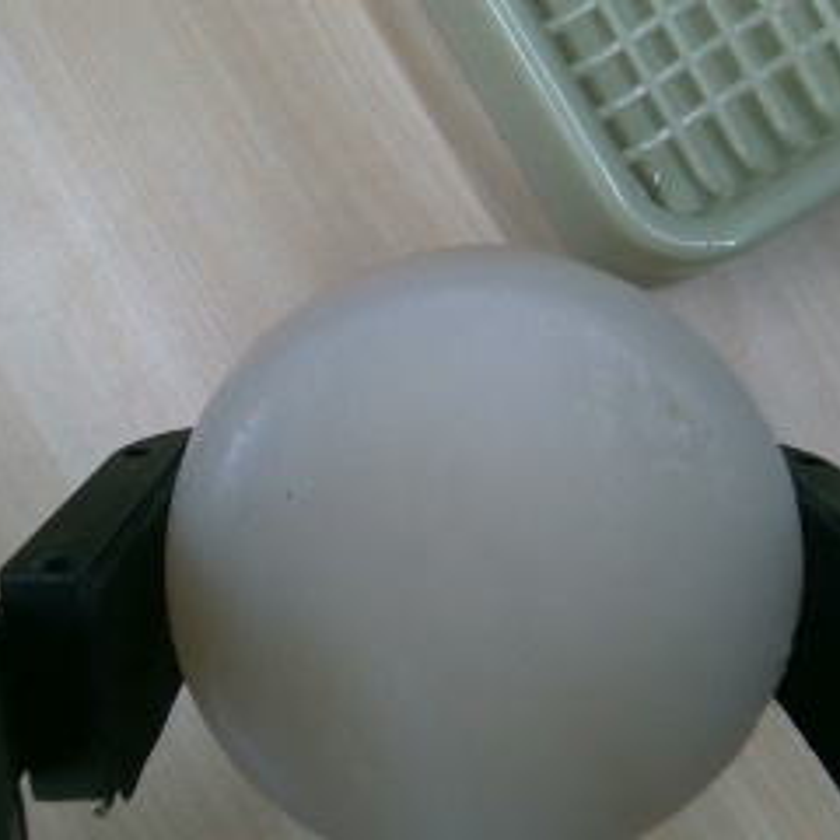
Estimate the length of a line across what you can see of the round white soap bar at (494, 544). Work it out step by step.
True size ~ 6.4 cm
Edges: (169, 544), (799, 544)
Apparent size = 799 - 169 = 630 px
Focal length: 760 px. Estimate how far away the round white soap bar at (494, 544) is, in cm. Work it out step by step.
Distance from the camera = focal length * true size / apparent size = 760 * 6.4 / 630 = 7.7 cm
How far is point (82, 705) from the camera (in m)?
0.067
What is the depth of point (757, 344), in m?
0.167
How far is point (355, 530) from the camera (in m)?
0.073
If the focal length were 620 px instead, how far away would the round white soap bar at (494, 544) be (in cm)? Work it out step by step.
Distance from the camera = focal length * true size / apparent size = 620 * 6.4 / 630 = 6.3 cm
